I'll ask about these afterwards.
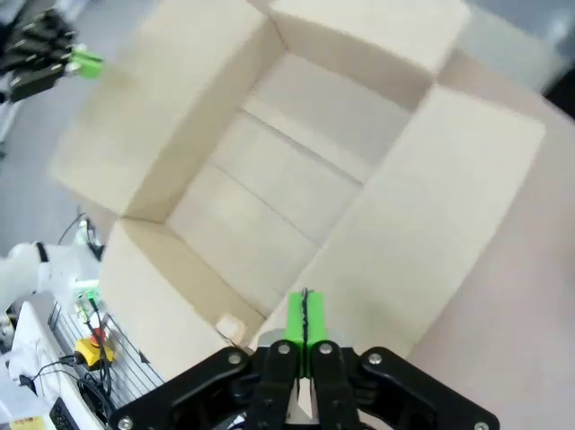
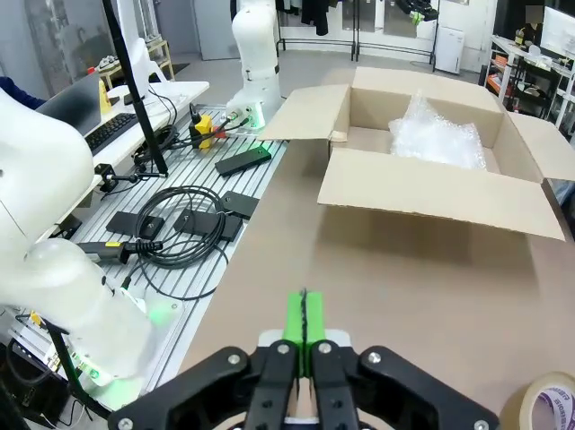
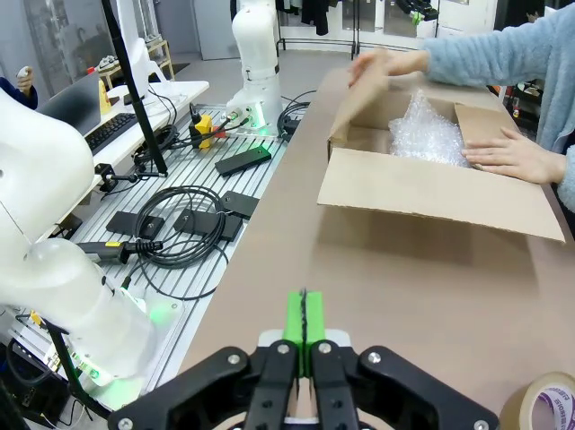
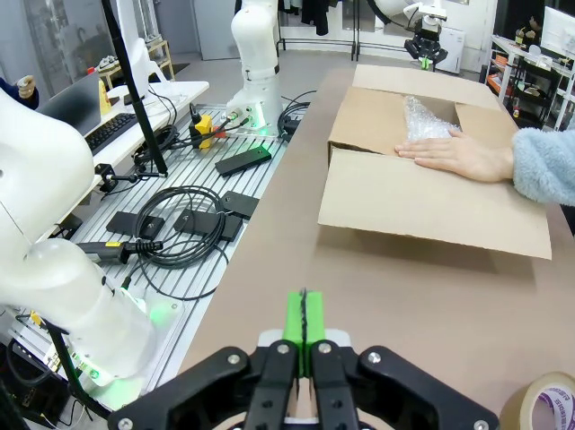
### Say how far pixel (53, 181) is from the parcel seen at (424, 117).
0.589 m

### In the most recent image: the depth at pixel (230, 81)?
3.415 m

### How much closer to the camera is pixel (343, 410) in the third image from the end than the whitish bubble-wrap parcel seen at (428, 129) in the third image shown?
0.472 m

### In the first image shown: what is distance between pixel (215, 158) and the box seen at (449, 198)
0.348 m

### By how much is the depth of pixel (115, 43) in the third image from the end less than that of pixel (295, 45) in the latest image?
3.610 m

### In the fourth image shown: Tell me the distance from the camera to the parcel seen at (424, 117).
0.541 m

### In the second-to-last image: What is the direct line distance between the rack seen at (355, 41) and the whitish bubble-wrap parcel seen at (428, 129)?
3.968 m

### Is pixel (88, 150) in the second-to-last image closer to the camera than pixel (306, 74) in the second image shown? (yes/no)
yes

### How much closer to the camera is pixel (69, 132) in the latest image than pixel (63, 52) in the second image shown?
2.085 m

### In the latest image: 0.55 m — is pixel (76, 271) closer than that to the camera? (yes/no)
yes

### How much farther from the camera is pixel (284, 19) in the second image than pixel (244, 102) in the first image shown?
3.359 m

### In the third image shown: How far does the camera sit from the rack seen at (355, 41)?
3.764 m

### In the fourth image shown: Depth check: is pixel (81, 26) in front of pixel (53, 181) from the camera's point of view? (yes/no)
no

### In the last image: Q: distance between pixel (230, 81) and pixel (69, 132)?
3.495 m

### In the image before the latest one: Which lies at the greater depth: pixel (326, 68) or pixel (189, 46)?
pixel (189, 46)

